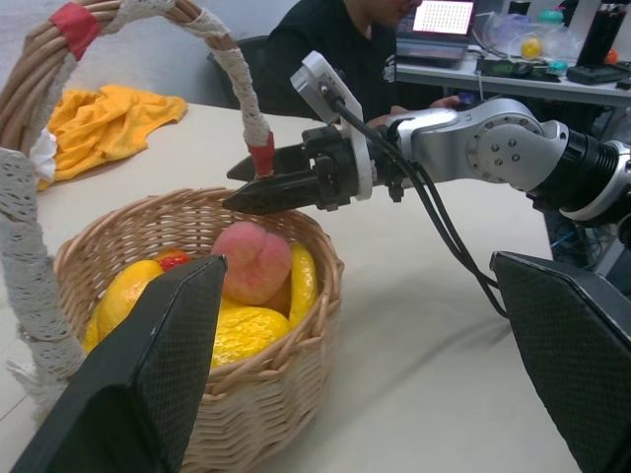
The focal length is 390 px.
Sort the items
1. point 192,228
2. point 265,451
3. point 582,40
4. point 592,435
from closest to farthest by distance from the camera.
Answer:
point 592,435 → point 265,451 → point 192,228 → point 582,40

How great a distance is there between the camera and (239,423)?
0.203 metres

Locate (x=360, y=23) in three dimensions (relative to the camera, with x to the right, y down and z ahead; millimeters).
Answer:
(102, -489, 878)

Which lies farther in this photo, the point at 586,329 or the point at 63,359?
the point at 63,359

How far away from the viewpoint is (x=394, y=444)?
0.256m

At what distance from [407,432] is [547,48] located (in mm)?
1366

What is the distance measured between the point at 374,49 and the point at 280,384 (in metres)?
0.893

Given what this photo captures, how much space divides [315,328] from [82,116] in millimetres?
579

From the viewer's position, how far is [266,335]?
0.259 m

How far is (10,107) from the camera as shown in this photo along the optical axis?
132 millimetres

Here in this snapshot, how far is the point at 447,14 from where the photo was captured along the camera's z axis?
3.942 ft

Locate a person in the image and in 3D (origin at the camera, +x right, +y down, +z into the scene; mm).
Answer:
(345, 44), at (68, -441, 881)

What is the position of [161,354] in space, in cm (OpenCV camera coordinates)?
(-2.5, 1.9, 6.3)

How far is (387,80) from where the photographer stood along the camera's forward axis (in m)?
0.940

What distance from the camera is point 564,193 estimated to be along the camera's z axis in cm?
29.2

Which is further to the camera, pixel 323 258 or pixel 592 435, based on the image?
pixel 323 258

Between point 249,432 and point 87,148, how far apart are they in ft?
1.714

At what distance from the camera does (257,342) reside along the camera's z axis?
25.4 centimetres
